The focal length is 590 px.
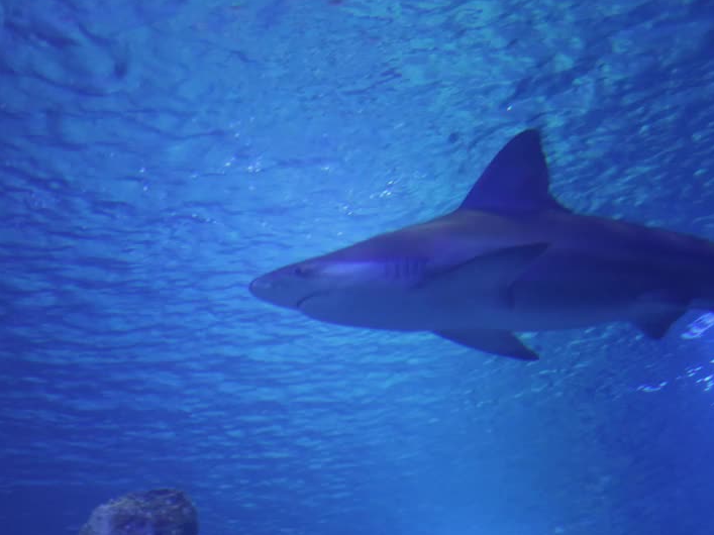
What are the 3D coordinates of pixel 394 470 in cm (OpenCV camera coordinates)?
(170, 857, 2489)

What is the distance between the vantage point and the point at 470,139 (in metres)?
10.4

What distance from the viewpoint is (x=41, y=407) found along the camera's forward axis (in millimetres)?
19179

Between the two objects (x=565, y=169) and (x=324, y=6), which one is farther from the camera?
(x=565, y=169)

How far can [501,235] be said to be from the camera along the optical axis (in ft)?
11.9

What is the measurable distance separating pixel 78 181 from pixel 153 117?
7.51 feet

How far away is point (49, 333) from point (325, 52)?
1097 cm

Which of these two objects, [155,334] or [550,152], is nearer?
[550,152]

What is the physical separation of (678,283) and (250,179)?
8779 millimetres

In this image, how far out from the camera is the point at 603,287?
3570 millimetres

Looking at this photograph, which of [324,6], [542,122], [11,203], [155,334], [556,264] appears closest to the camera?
[556,264]

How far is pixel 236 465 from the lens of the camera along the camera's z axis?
2388 centimetres

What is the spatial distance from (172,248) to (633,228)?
35.7 feet

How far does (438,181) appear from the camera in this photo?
11220mm

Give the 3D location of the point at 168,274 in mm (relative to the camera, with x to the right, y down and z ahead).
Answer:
(-4077, 135, 13677)

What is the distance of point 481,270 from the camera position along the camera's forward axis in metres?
3.33

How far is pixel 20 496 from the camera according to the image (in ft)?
84.0

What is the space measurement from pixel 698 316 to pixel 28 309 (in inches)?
662

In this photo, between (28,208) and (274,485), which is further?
(274,485)

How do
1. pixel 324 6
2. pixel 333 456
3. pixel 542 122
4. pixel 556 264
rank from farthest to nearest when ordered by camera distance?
pixel 333 456 → pixel 542 122 → pixel 324 6 → pixel 556 264

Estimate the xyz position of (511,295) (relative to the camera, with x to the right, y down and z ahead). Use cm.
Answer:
(96, 17, 350)

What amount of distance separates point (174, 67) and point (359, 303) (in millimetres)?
7273

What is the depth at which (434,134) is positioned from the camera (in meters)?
10.3
